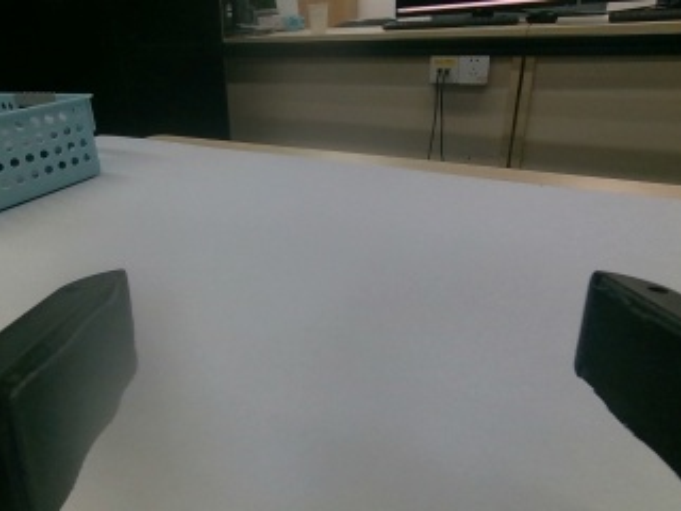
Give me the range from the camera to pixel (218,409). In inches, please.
7.6 in
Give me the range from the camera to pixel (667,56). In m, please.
1.212 m
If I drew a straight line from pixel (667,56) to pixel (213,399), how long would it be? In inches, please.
57.3 in
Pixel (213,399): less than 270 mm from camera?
Yes
